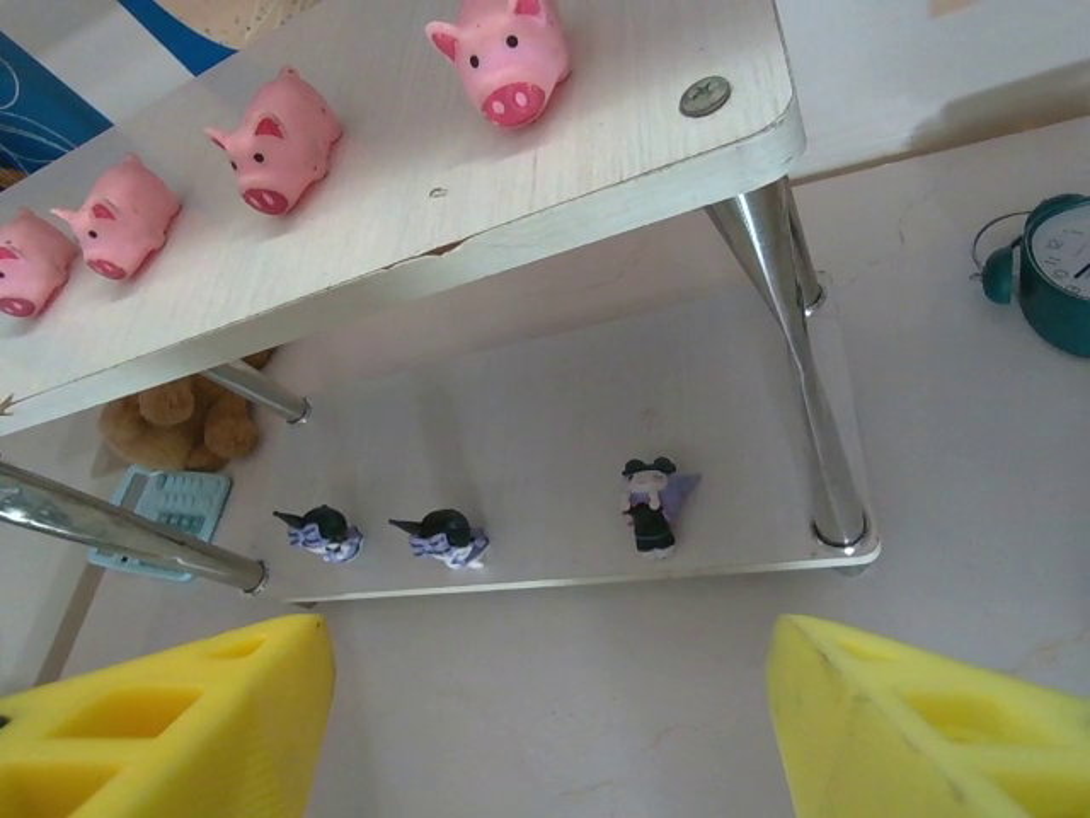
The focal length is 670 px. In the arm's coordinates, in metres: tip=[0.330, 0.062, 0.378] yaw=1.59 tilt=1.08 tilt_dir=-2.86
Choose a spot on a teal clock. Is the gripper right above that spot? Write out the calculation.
Teal clock: pixel (1043, 268)
Going straight down, the gripper lands at: (835, 774)
Offset right in the picture ≈ 0.178 m
Offset up in the picture ≈ 0.263 m
Picture right, in the arm's axes = (cos(yaw), sin(yaw)) = (cos(1.59), sin(1.59)) = (-0.019, 1.000)
Picture up, in the arm's axes = (-sin(yaw), cos(yaw)) = (-1.000, -0.019)
Move = offset right × picture right + offset up × picture up = 0.178 × (-0.019, 1.000) + 0.263 × (-1.000, -0.019) = (-0.266, 0.173) m
Target = tip + move = (0.330, 0.062) + (-0.266, 0.173) = (0.064, 0.235) m
Distance to move = √((-0.266)² + 0.173²) = 0.317 m
Lined up (within 0.02 m)? 0.317 ≥ 0.02, so no
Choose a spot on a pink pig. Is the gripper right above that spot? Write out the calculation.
Pink pig: pixel (281, 144)
Going straight down, the gripper lands at: (835, 774)
Offset right in the picture ≈ -0.095 m
Offset up in the picture ≈ 0.164 m
Picture right, in the arm's axes = (cos(yaw), sin(yaw)) = (cos(1.59), sin(1.59)) = (-0.019, 1.000)
Picture up, in the arm's axes = (-sin(yaw), cos(yaw)) = (-1.000, -0.019)
Move = offset right × picture right + offset up × picture up = -0.095 × (-0.019, 1.000) + 0.164 × (-1.000, -0.019) = (-0.162, -0.098) m
Target = tip + move = (0.330, 0.062) + (-0.162, -0.098) = (0.168, -0.036) m
Distance to move = √((-0.162)² + (-0.098)²) = 0.189 m
Lined up (within 0.02 m)? 0.189 ≥ 0.02, so no
